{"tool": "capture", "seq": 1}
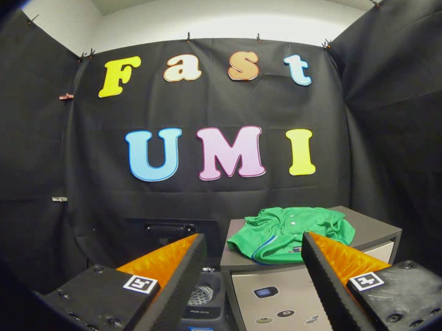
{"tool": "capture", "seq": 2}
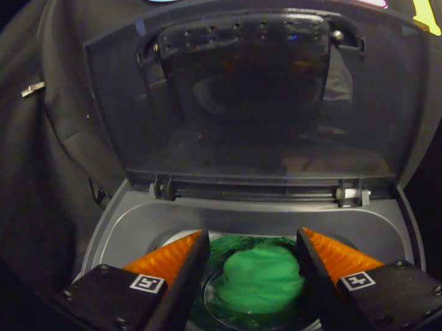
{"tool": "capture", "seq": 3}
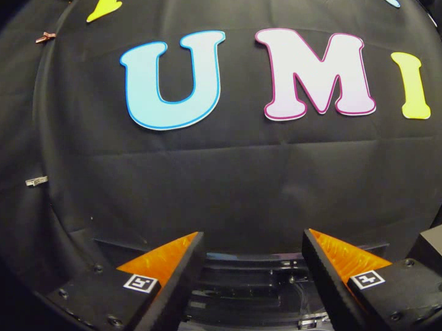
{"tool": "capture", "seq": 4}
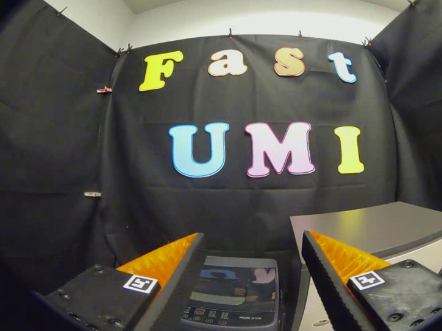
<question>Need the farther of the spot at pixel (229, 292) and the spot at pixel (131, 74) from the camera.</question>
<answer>spot at pixel (131, 74)</answer>
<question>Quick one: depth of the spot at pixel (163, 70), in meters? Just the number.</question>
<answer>1.104</answer>
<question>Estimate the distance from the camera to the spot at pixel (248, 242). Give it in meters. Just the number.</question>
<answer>0.936</answer>
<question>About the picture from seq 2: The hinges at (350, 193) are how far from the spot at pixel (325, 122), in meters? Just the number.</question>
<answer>0.095</answer>
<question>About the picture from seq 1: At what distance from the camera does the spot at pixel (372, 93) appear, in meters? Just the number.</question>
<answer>0.748</answer>
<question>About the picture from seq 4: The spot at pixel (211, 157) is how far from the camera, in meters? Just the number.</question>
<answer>1.004</answer>
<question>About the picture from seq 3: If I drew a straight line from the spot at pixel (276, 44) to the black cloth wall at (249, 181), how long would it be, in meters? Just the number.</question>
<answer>0.448</answer>
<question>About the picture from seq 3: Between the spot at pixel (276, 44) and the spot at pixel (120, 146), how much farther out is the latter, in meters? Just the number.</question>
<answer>0.092</answer>
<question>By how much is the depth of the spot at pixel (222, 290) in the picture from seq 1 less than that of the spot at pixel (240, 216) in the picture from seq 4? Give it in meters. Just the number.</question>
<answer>0.462</answer>
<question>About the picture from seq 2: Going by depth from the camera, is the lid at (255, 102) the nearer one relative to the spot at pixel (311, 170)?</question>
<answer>Yes.</answer>
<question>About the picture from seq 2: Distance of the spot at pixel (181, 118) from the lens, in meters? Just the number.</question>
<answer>0.187</answer>
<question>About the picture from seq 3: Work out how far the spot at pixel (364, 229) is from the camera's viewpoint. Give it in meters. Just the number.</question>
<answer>0.529</answer>
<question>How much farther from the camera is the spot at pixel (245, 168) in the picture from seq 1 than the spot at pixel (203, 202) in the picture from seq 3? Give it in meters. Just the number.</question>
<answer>0.507</answer>
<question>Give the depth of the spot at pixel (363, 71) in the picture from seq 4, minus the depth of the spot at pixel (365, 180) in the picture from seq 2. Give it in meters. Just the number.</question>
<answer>0.759</answer>
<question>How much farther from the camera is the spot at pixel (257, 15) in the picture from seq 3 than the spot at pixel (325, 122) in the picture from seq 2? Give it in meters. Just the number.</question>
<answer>0.265</answer>
